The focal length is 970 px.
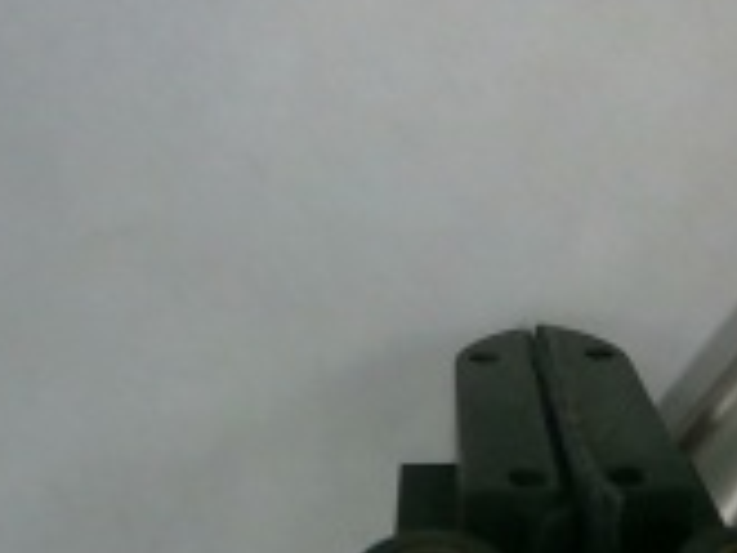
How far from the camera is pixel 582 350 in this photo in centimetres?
9.5

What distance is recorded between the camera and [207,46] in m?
0.112

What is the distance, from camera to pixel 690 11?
10.7 cm

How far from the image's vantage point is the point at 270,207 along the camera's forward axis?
0.111m

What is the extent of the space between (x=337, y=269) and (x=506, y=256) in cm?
1.9

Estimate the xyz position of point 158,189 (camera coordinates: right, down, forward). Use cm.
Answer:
(-2.3, -1.0, 11.2)

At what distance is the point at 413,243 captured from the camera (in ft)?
0.360

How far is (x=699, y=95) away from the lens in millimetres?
107

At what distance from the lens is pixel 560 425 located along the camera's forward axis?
8.1 cm

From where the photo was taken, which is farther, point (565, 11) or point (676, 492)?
point (565, 11)

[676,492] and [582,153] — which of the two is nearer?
[676,492]

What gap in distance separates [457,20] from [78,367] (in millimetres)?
58

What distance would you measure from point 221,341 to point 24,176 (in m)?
0.029

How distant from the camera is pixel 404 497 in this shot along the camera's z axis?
0.272 feet

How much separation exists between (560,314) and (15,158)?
0.064 m

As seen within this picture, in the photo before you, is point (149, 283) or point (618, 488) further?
point (149, 283)

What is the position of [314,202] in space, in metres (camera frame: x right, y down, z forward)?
(-0.006, -0.008, 0.111)

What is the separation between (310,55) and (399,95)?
11mm

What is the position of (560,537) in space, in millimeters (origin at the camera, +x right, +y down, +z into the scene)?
(15, 20, 72)

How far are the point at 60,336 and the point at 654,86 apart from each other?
7.2 cm

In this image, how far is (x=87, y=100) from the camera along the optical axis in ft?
0.370
